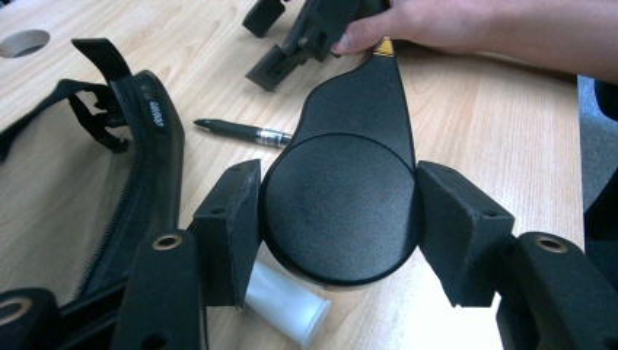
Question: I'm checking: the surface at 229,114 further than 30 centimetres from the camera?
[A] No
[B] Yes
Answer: A

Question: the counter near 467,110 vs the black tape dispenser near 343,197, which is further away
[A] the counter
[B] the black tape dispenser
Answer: A

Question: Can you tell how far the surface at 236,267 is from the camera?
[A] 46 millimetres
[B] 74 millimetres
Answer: B

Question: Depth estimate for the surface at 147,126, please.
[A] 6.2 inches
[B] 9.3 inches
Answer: A

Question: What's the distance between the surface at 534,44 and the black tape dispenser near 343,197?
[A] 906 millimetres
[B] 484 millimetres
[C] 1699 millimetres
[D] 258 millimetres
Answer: D

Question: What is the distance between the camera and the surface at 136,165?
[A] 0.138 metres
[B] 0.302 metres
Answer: A

